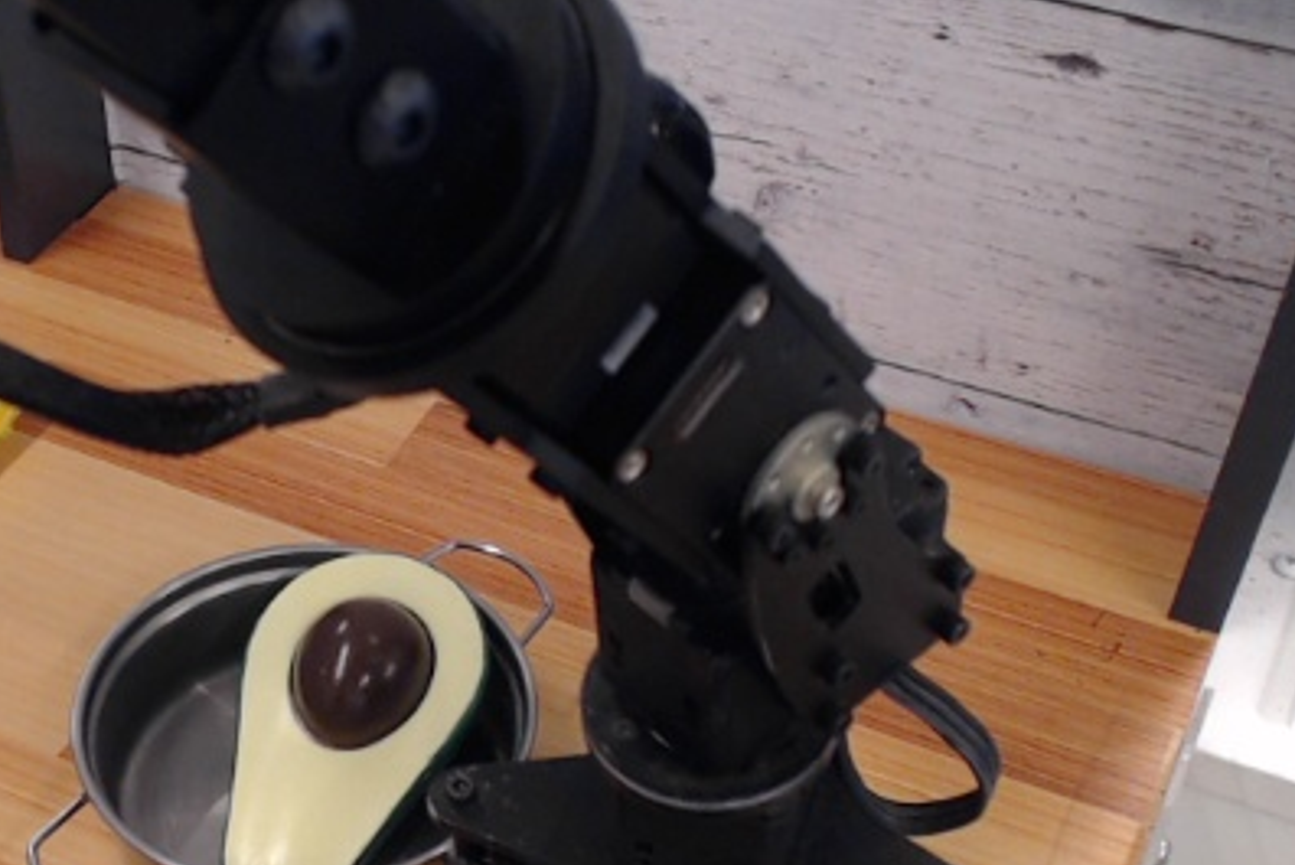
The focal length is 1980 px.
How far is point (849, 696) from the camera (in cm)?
28.2
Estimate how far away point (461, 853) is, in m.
0.367
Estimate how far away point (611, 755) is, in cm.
30.0
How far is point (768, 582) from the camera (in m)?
0.248
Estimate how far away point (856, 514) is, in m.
0.252
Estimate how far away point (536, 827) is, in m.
0.347
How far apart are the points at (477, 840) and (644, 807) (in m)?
0.068
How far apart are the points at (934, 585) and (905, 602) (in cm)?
0.6
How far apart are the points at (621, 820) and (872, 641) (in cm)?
6.1
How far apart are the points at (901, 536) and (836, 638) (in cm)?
1.6
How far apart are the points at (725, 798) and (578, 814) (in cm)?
5.8
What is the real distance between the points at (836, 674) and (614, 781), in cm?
4.1
